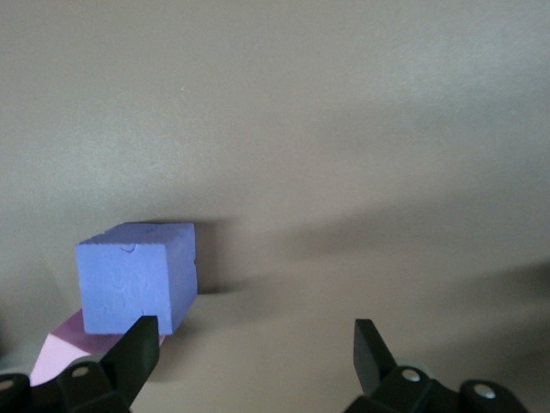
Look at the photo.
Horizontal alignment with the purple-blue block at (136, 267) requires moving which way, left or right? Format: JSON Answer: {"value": "left"}
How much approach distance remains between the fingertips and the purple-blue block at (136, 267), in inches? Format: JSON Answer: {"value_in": 1.7}
